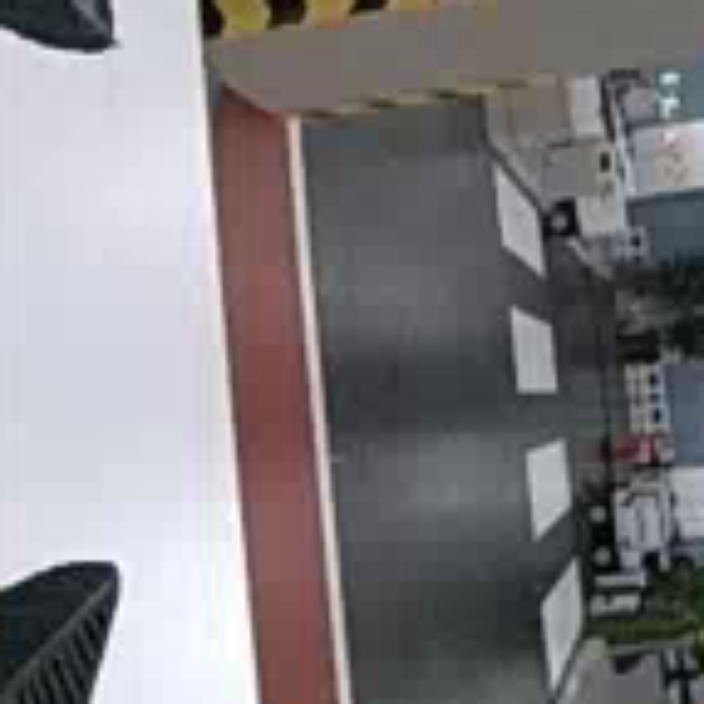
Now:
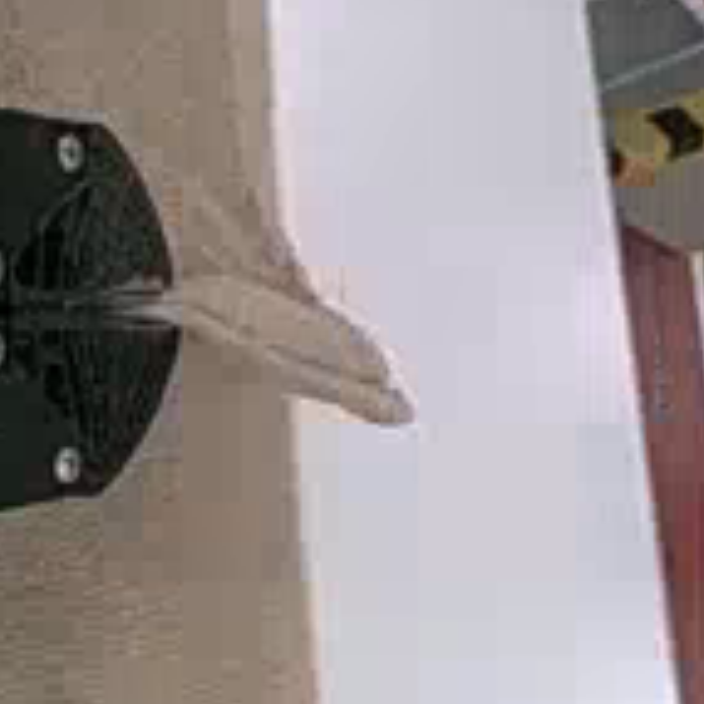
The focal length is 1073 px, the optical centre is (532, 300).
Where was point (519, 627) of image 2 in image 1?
[109, 425]
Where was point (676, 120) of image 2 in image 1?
out of view
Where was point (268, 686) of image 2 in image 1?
out of view
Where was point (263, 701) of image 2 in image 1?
out of view
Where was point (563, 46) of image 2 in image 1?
out of view
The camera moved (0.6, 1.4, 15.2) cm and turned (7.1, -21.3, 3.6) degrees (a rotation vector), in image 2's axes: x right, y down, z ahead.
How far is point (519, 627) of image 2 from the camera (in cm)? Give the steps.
Match in image 1: (109, 425)
Lens distortion: small
With the camera's turn undone = (109, 425) rotated by (-7.1, 21.3, -3.6) degrees = (536, 563)
Shift in y = 563 - 627 = -64 px
Pixels from centre = 563 - 300 = 263 px
Depth = (focal length × move down - pixels from centre × move ahead) / shift = (1073 × 1.4 - 263 × 15.2) / (-64) = (1502.2 - 3997.6) / (-64) = -2495.4 / (-64) = 39.0 cm
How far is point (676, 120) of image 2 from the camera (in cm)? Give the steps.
Match in image 1: out of view, so can't triangulate
Depth by eye ≈ 225.5 cm
